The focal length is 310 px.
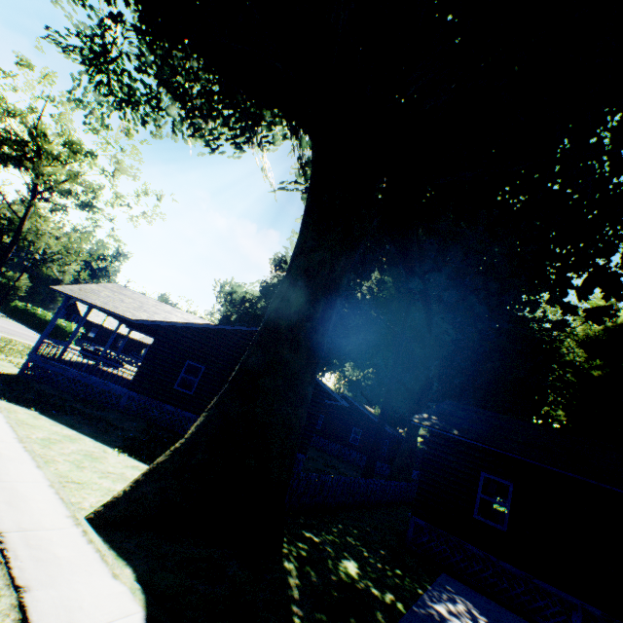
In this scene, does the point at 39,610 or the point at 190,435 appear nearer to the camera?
the point at 39,610

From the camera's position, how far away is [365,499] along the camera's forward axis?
1605 centimetres

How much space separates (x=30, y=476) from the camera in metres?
6.48

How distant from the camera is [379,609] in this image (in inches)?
266

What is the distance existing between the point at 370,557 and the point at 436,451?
16.6ft

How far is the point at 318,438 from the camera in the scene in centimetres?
3506

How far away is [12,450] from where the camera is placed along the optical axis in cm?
729

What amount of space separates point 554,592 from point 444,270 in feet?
41.9

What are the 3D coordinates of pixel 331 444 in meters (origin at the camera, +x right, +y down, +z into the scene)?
(2.18, 14.52, 34.03)

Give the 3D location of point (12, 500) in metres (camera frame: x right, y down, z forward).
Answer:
(-5.26, 3.33, 5.47)

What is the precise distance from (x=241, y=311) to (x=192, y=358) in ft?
53.1

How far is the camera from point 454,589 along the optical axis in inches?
375

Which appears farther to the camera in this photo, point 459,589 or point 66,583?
point 459,589

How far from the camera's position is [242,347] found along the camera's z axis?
708 inches

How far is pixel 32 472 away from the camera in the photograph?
21.9 ft

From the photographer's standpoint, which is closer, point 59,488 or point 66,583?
point 66,583

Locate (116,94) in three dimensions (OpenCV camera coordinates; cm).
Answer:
(-1345, -1493, 2147)

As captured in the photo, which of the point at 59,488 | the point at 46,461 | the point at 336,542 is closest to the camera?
the point at 59,488

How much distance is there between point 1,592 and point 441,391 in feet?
92.0

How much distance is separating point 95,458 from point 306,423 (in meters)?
10.8

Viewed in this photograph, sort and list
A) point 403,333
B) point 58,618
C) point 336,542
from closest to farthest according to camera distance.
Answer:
point 58,618, point 336,542, point 403,333

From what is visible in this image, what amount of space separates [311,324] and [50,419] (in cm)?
976

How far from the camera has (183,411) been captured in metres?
16.5
